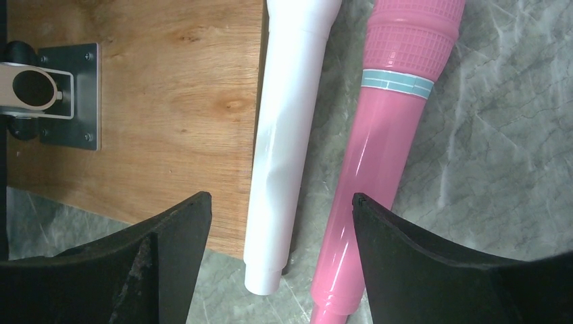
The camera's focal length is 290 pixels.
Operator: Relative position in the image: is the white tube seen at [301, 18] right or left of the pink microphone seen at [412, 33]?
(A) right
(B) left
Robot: B
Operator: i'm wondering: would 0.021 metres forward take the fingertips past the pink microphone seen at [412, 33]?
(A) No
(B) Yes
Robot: A
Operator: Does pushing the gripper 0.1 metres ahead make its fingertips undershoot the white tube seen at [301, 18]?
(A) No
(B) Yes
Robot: A
